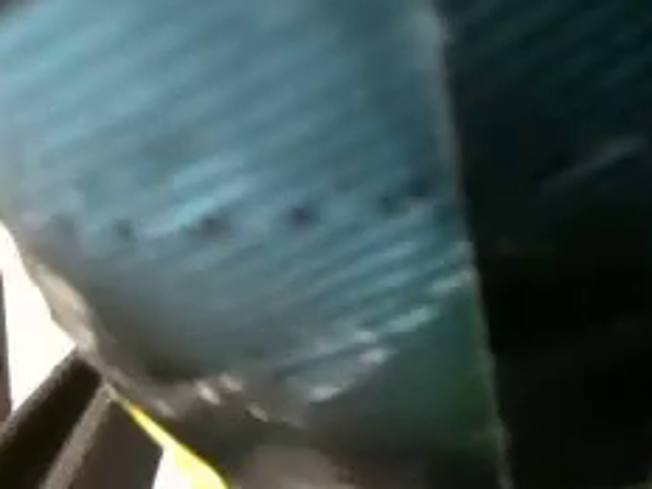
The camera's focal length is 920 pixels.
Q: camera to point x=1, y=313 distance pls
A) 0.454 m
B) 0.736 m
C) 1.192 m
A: A
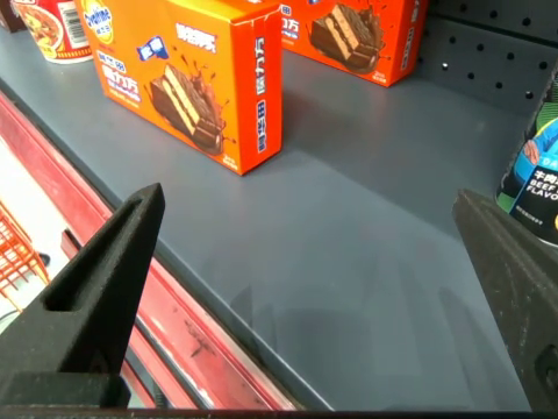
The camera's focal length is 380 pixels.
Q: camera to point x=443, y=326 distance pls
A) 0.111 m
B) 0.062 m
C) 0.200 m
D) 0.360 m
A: C
